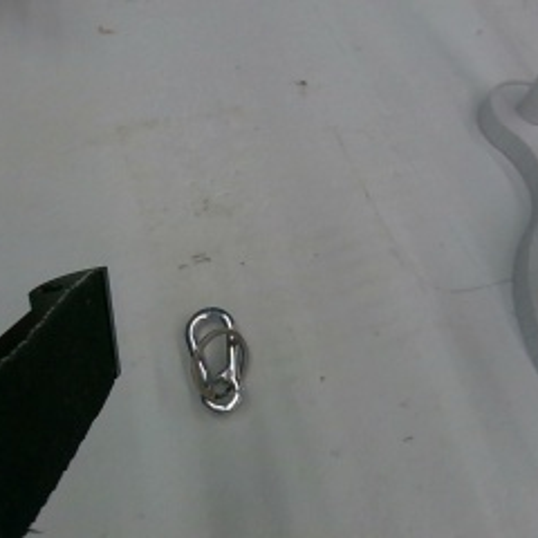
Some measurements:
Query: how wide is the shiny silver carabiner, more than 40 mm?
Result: No
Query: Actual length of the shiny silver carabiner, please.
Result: 48 mm
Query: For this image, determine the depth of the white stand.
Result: 299 mm
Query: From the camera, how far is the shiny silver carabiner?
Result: 226 mm
